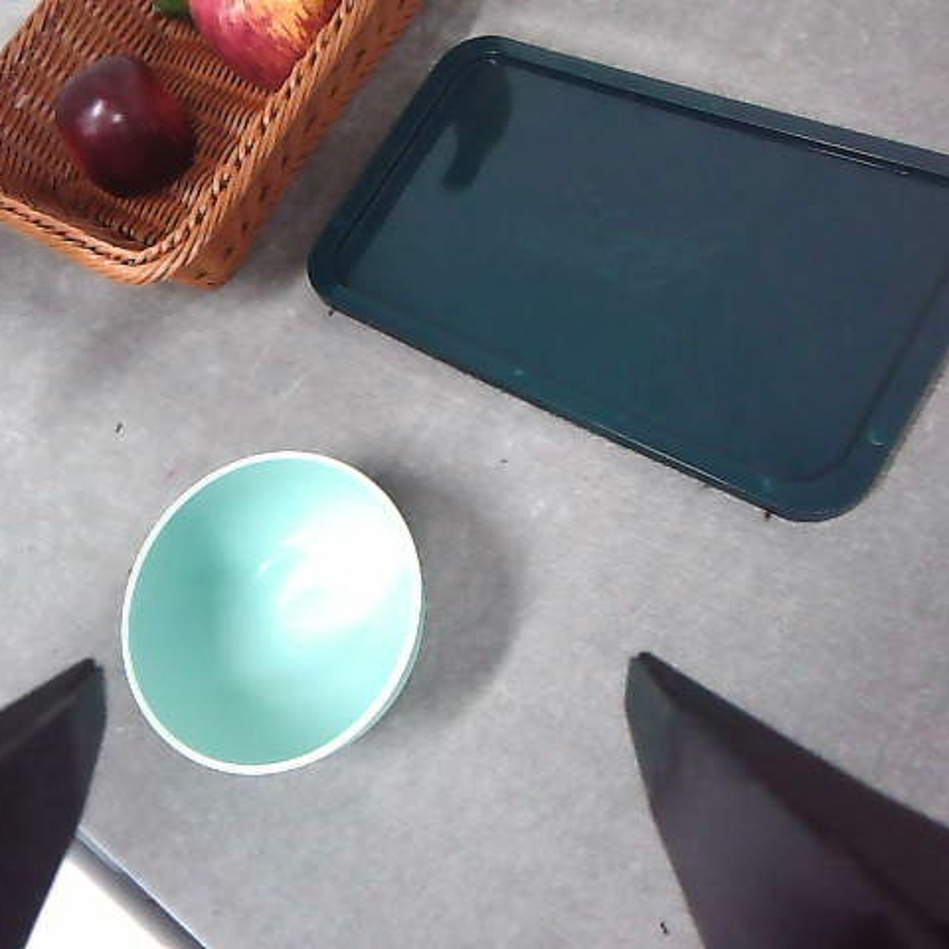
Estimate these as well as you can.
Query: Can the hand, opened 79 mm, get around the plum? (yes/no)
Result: Yes.
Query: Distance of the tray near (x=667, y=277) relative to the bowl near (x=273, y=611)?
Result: 221 mm.
